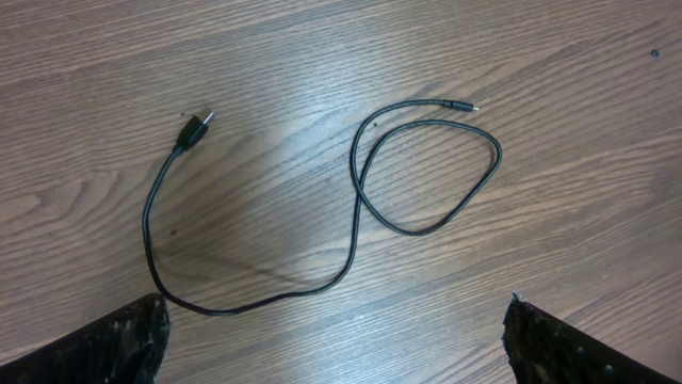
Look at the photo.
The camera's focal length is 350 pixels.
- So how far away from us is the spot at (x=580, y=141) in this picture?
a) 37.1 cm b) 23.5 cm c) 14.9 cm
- a) 37.1 cm
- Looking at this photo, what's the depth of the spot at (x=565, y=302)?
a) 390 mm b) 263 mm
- a) 390 mm
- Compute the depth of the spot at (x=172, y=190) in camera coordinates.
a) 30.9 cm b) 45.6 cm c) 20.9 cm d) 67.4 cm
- a) 30.9 cm
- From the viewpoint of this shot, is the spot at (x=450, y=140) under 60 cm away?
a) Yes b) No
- a) Yes
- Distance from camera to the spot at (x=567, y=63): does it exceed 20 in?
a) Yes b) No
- b) No
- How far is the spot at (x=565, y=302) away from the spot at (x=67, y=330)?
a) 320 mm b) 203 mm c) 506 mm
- c) 506 mm
